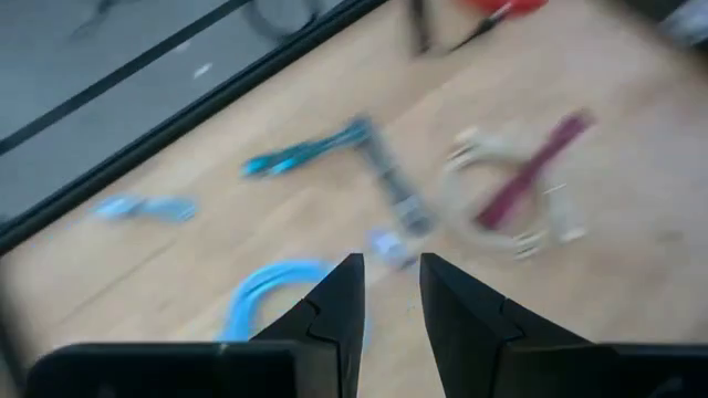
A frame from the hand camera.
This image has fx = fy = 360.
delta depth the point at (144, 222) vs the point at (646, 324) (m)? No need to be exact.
approx. 0.06 m
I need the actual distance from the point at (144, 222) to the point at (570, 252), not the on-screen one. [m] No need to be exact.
approx. 0.49 m
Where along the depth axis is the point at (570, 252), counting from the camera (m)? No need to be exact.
approx. 0.39 m
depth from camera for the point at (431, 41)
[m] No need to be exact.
approx. 0.49 m
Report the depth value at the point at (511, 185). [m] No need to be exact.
approx. 0.40 m
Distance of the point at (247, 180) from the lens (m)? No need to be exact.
approx. 0.44 m
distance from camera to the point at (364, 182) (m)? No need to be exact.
approx. 0.43 m
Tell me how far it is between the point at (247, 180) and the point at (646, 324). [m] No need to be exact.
approx. 0.46 m
